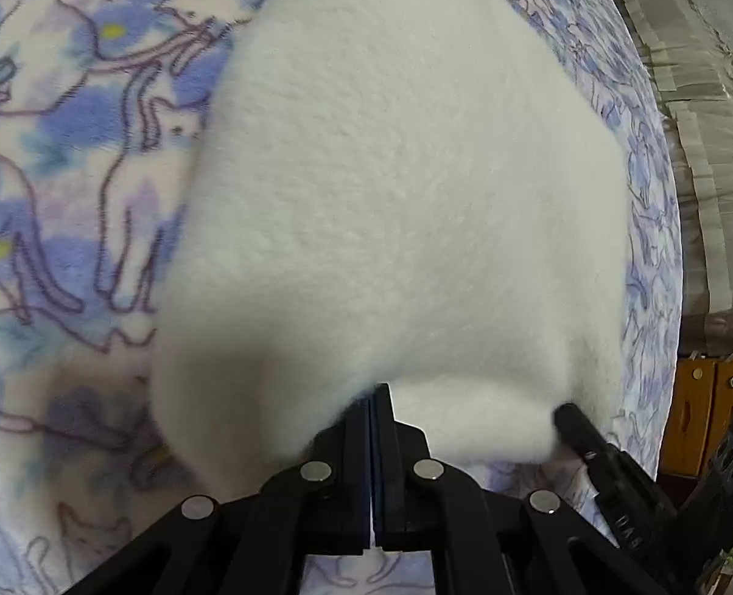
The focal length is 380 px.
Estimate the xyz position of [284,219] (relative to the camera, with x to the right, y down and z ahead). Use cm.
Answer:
(-2.5, -2.4, 11.0)

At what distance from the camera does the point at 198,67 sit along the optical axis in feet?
0.489

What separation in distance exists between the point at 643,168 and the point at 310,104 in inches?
19.39

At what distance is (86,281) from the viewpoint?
124 millimetres

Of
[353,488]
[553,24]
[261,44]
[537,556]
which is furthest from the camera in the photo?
[553,24]

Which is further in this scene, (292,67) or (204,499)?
(292,67)

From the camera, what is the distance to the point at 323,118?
0.106m

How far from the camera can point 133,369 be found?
13.1cm

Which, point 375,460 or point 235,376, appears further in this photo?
point 235,376

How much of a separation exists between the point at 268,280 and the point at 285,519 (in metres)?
0.071

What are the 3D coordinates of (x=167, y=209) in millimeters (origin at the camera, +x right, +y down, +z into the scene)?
(-85, -38, 143)

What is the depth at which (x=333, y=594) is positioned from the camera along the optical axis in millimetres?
154

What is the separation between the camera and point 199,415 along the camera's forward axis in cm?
11.0

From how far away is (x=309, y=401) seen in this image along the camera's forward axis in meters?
0.112

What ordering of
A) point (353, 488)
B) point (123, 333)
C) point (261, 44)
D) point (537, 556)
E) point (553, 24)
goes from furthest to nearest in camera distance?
1. point (553, 24)
2. point (123, 333)
3. point (261, 44)
4. point (353, 488)
5. point (537, 556)

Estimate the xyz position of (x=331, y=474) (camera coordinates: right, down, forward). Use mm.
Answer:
(-7, 38, 74)

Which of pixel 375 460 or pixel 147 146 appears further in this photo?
pixel 147 146

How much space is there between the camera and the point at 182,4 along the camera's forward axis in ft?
0.455

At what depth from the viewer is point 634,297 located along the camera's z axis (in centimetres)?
32.4

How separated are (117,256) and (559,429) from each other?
25.3 centimetres

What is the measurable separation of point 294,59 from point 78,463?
6.98 inches

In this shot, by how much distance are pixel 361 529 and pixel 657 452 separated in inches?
22.56

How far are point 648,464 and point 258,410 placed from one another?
53.4 cm
